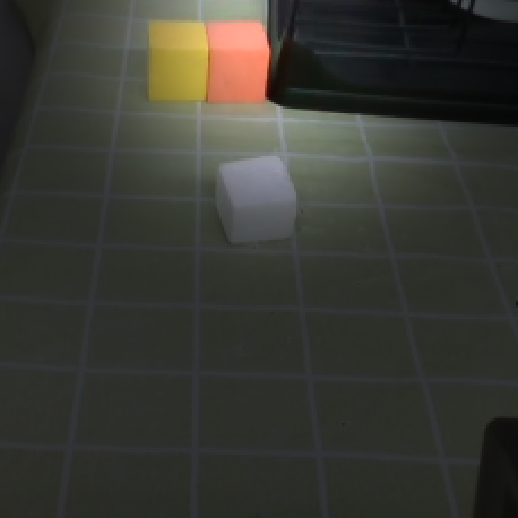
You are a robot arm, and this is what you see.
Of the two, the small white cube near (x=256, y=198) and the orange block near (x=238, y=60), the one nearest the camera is the small white cube.
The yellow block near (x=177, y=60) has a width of 4 centimeters.
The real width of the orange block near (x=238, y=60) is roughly 4 centimeters.
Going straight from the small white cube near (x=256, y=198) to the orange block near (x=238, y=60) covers 14 centimeters.
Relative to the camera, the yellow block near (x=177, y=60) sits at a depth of 53 centimeters.
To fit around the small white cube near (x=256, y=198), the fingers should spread 4 centimeters.
